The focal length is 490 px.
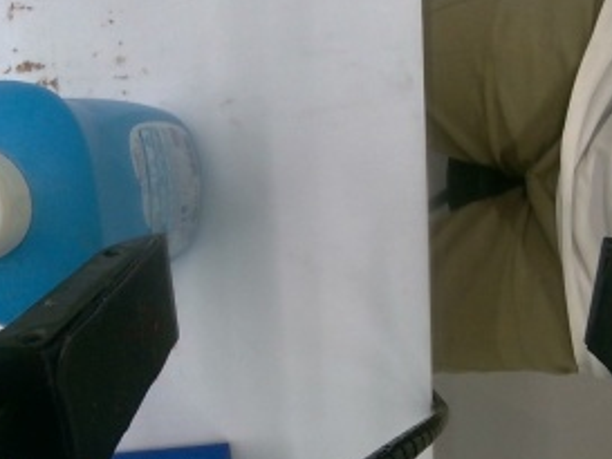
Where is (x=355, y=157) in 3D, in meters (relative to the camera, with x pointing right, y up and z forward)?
(0.030, 0.043, 0.288)

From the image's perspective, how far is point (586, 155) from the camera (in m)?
0.34

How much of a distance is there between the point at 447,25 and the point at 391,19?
0.14 meters

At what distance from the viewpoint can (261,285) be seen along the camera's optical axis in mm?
295

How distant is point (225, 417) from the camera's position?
30.6 cm

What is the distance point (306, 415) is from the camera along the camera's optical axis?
30.4 cm

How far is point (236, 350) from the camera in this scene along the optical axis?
30.1 centimetres

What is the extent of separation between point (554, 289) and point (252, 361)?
9.79 inches

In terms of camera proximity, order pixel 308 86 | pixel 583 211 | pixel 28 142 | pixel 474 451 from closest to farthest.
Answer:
1. pixel 28 142
2. pixel 308 86
3. pixel 583 211
4. pixel 474 451

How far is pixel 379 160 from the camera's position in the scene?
11.32 inches

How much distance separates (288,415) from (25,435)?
25.8 centimetres

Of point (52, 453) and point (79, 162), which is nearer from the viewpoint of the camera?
point (52, 453)

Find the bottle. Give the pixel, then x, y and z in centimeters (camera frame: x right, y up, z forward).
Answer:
(68,180), at (-6.4, 1.3, 13.4)

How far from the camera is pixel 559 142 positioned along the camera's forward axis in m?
0.37

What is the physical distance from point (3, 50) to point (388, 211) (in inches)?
9.54

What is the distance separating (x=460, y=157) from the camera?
17.19 inches

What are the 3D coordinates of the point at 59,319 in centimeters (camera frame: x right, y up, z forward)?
(-3.3, -1.2, 6.7)

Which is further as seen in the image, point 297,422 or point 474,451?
point 474,451
